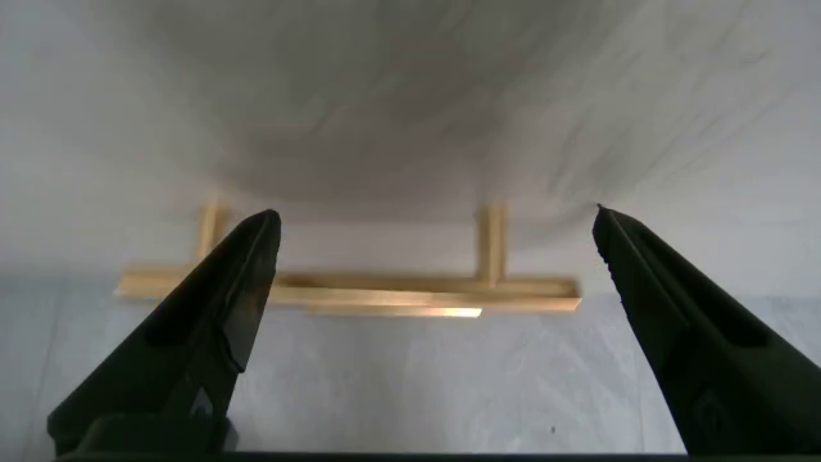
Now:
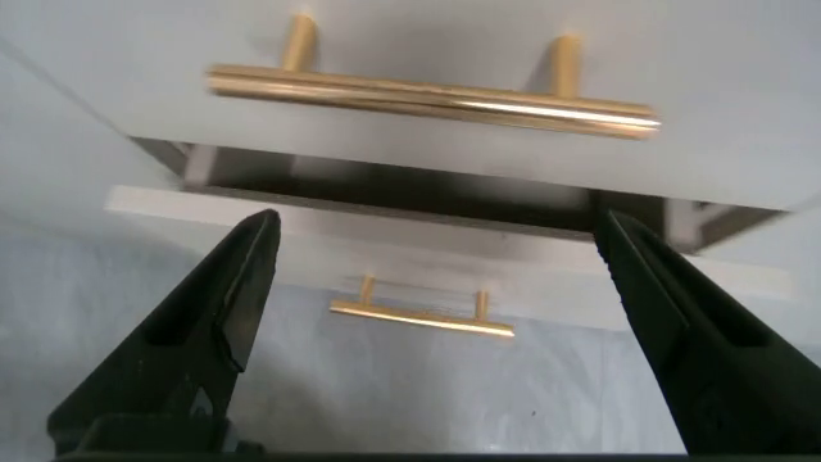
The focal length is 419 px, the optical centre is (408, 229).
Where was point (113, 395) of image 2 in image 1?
on the gripper
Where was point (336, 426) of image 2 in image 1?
out of view
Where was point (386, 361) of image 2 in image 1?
[345, 383]
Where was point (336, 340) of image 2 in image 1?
[273, 363]
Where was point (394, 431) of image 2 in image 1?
out of view
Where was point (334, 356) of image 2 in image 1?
[272, 384]
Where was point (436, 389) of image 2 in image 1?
[418, 413]
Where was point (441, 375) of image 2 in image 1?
[423, 393]
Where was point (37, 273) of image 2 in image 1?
out of view
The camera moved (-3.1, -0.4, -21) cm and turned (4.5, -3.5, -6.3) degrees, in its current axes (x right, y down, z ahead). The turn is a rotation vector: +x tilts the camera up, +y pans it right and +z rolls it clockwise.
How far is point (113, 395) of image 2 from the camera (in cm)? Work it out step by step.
Match in image 1: it moves with the camera, so can't triangulate
Depth by eye ≈ 6.6 cm
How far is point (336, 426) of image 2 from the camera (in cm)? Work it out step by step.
Match in image 1: out of view, so can't triangulate
Depth by eye ≈ 70.3 cm
